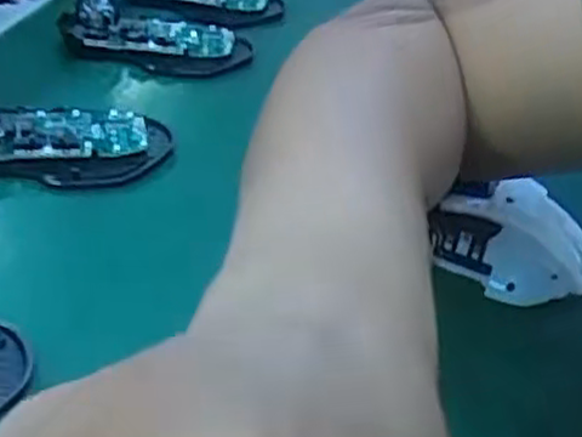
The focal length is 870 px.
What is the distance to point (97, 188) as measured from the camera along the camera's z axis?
0.423m

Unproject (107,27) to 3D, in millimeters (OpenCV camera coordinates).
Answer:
(-113, -117, 544)

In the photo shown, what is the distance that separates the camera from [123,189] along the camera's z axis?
429mm

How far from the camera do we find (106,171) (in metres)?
0.427

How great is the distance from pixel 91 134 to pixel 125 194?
38 mm

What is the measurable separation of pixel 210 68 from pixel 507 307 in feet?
0.823

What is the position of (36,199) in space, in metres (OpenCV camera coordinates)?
(-0.119, -0.009, 0.412)

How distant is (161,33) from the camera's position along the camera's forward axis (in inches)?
21.96

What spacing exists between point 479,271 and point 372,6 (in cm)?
13.0

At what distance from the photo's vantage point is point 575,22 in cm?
31.6

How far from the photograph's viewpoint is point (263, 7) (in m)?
0.621

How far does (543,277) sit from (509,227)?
0.028 meters

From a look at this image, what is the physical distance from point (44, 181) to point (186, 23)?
0.198m

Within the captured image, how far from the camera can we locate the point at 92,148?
0.429m

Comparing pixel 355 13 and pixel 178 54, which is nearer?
pixel 355 13

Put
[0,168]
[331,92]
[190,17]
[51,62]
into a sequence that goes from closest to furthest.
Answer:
[331,92]
[0,168]
[51,62]
[190,17]

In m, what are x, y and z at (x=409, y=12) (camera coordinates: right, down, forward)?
(0.044, -0.076, 0.322)

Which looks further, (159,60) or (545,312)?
(159,60)

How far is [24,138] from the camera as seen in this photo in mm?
421

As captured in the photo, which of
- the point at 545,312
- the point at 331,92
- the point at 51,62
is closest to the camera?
the point at 331,92

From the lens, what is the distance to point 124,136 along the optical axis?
1.461 feet

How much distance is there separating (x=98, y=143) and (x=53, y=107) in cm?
4.7

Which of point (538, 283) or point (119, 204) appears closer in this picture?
point (538, 283)
